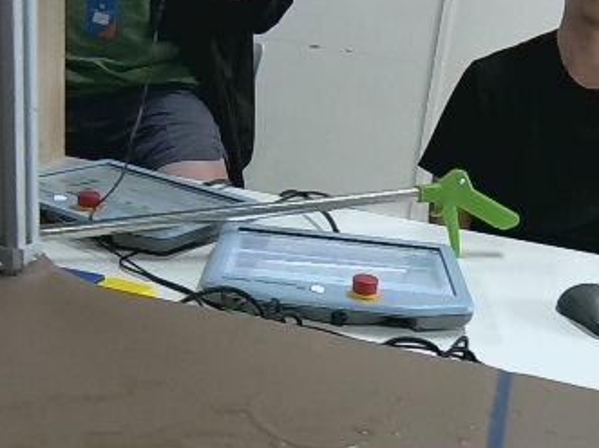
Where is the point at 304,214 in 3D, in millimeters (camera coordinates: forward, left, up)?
(1187, -8, 14)

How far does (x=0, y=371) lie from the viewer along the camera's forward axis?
1.706 feet

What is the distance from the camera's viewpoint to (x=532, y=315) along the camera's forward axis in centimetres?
97.0

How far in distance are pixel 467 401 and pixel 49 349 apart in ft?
0.904

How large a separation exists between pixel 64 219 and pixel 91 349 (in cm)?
51.0

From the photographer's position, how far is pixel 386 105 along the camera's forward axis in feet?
8.179

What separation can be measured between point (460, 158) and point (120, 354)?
40.33 inches

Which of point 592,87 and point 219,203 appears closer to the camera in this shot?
point 219,203

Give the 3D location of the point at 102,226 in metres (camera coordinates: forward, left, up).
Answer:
(0.986, 0.225, -0.004)

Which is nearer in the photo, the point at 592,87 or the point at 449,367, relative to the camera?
the point at 449,367

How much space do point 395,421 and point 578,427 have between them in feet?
0.400

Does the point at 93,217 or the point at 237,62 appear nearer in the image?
the point at 93,217

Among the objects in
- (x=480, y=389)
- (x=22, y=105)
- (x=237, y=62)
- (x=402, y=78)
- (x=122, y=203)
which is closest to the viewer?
(x=480, y=389)

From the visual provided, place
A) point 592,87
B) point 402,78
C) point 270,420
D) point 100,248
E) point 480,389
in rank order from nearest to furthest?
point 270,420 → point 480,389 → point 100,248 → point 592,87 → point 402,78

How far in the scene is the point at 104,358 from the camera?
549mm

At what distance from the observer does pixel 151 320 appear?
0.613 meters

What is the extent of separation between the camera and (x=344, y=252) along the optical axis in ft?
3.390

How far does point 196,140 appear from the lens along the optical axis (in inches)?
61.50

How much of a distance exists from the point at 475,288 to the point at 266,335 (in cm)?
49.2

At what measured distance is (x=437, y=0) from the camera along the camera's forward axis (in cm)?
239.2

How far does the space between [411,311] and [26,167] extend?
0.417 meters

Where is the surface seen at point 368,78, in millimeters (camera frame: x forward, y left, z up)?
(2488, -203, 426)

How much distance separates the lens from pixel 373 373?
570mm
